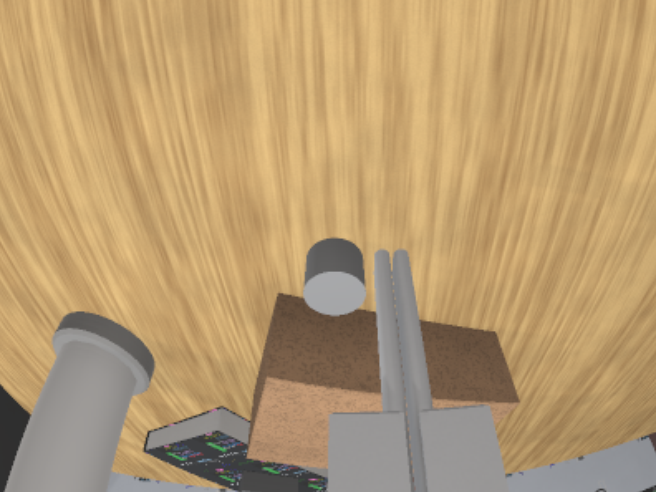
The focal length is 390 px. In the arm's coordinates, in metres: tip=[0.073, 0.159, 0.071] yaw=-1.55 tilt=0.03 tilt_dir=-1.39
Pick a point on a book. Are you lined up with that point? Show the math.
Book: at (224, 453)
Going straight down, the gripper lands at: (371, 149)
Error right in the picture ≈ -0.141 m
Error up in the picture ≈ -0.292 m
Picture right, in the arm's axes = (cos(yaw), sin(yaw)) = (cos(-1.55), sin(-1.55)) = (0.021, -1.000)
Picture up, in the arm's axes = (-sin(yaw), cos(yaw)) = (1.000, 0.021)
Move = error right * picture right + error up * picture up = -0.141 * (0.021, -1.000) + (-0.292) * (1.000, 0.021) = (-0.295, 0.135) m
Target = tip + move = (0.073, 0.159) + (-0.295, 0.135) = (-0.222, 0.294) m
Distance to move = sqrt((-0.295)^2 + 0.135^2) = 0.324 m
Lined up (within 0.02 m)? 0.324 >= 0.02, so no
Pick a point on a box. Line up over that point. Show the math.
Box: at (348, 376)
Going straight down, the gripper lands at: (371, 149)
Error right in the picture ≈ -0.014 m
Error up in the picture ≈ -0.105 m
Picture right, in the arm's axes = (cos(yaw), sin(yaw)) = (cos(-1.55), sin(-1.55)) = (0.021, -1.000)
Picture up, in the arm's axes = (-sin(yaw), cos(yaw)) = (1.000, 0.021)
Move = error right * picture right + error up * picture up = -0.014 * (0.021, -1.000) + (-0.105) * (1.000, 0.021) = (-0.105, 0.012) m
Target = tip + move = (0.073, 0.159) + (-0.105, 0.012) = (-0.032, 0.171) m
Distance to move = sqrt((-0.105)^2 + 0.012^2) = 0.106 m
Already lined up (within 0.02 m)? 0.106 >= 0.02, so no
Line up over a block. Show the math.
Block: at (269, 489)
Going straight down, the gripper lands at: (371, 149)
Error right in the picture ≈ -0.106 m
Error up in the picture ≈ -0.350 m
Picture right, in the arm's axes = (cos(yaw), sin(yaw)) = (cos(-1.55), sin(-1.55)) = (0.021, -1.000)
Picture up, in the arm's axes = (-sin(yaw), cos(yaw)) = (1.000, 0.021)
Move = error right * picture right + error up * picture up = -0.106 * (0.021, -1.000) + (-0.350) * (1.000, 0.021) = (-0.352, 0.099) m
Target = tip + move = (0.073, 0.159) + (-0.352, 0.099) = (-0.279, 0.258) m
Distance to move = sqrt((-0.352)^2 + 0.099^2) = 0.366 m
Already lined up (within 0.02 m)? 0.366 >= 0.02, so no
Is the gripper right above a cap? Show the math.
Cap: at (335, 277)
Going straight down, the gripper lands at: (371, 149)
Error right in the picture ≈ -0.019 m
Error up in the picture ≈ -0.056 m
Picture right, in the arm's axes = (cos(yaw), sin(yaw)) = (cos(-1.55), sin(-1.55)) = (0.021, -1.000)
Picture up, in the arm's axes = (-sin(yaw), cos(yaw)) = (1.000, 0.021)
Move = error right * picture right + error up * picture up = -0.019 * (0.021, -1.000) + (-0.056) * (1.000, 0.021) = (-0.056, 0.018) m
Target = tip + move = (0.073, 0.159) + (-0.056, 0.018) = (0.017, 0.177) m
Distance to move = sqrt((-0.056)^2 + 0.018^2) = 0.059 m
Lined up (within 0.02 m)? 0.059 >= 0.02, so no
